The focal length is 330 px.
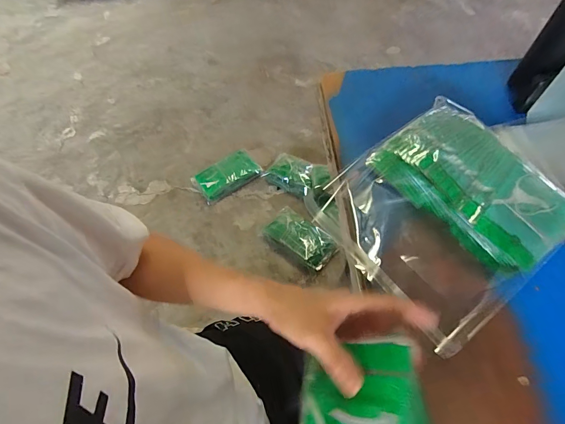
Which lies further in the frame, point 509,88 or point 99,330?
point 509,88

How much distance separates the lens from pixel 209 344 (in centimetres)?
53.4

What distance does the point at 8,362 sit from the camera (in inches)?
7.69

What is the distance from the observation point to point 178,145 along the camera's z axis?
1.653m

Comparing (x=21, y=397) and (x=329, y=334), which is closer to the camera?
(x=21, y=397)

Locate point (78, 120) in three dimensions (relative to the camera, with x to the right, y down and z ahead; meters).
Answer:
(-1.100, -0.494, 1.769)

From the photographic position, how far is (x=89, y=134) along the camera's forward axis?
1758 mm

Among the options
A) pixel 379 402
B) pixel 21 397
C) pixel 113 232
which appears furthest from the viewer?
pixel 113 232

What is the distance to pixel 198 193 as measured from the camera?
146.0 cm

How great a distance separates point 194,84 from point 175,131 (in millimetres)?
305

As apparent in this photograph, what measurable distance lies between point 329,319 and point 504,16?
254.2cm

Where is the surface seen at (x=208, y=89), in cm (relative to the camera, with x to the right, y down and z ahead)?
(-40.2, -66.3, 179.1)

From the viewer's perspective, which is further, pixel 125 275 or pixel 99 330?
pixel 125 275

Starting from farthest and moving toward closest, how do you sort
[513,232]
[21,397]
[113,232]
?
[513,232] → [113,232] → [21,397]

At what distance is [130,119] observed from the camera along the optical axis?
1.725 meters

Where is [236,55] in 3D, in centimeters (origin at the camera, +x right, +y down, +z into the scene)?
(-27.0, -92.4, 194.7)

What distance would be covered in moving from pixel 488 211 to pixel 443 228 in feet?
0.207

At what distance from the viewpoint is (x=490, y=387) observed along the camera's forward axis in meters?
0.385

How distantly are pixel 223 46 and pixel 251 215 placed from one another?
1185mm

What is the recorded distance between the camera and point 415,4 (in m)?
1.926

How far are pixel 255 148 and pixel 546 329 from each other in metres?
1.341

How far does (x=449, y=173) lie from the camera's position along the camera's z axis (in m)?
0.477

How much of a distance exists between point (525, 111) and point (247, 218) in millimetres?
1008
